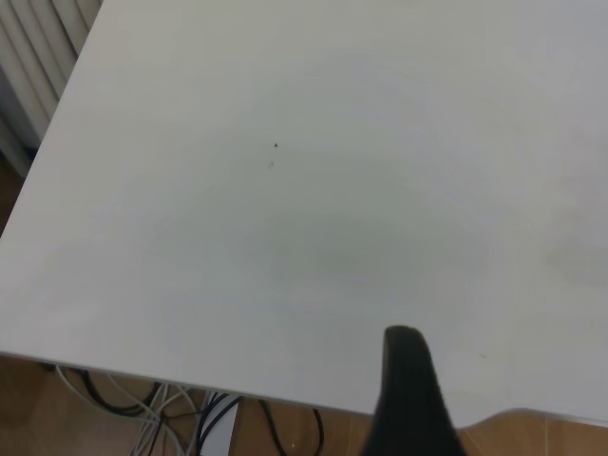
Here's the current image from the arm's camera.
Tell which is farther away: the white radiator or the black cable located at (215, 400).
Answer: the black cable
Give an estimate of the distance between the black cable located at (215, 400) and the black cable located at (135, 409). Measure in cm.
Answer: 23.6 centimetres
